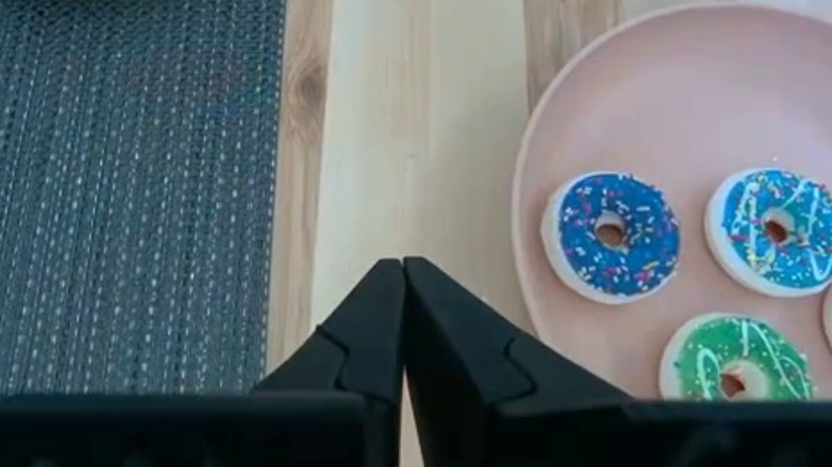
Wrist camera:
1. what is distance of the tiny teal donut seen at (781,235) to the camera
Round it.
22 cm
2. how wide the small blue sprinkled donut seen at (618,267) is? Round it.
5 cm
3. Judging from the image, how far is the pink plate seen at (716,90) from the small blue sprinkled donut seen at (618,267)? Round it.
10 cm
